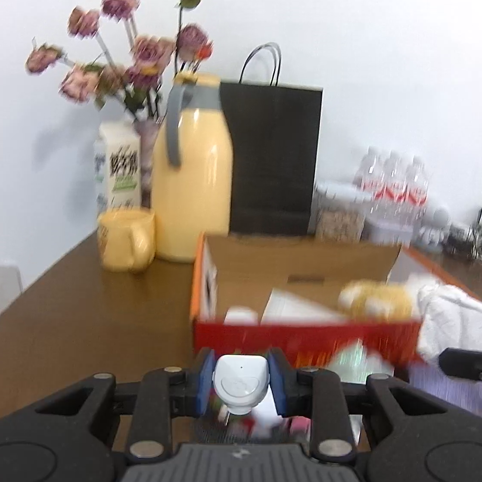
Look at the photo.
(1) If the small white plug-like adapter at (241, 383) tows the yellow mug at (124, 245) behind it, which way is the pair heading in the image, right or left?
Solution: Right
(2) If you're looking at the yellow mug at (124, 245) in the image and want to look at the small white plug-like adapter at (241, 383) next, which way do you shift your gaze, left or right?
Solution: Right
(3) Trimming the image from the bottom edge upward, which of the yellow jug at (193, 182) or the small white plug-like adapter at (241, 383) stays visible longer?
Solution: The yellow jug
(4) Judging sizes from this photo as if everything were the same distance away, would you overestimate or underestimate the size of the yellow mug at (124, 245) relative to the small white plug-like adapter at (241, 383)?
Solution: Underestimate
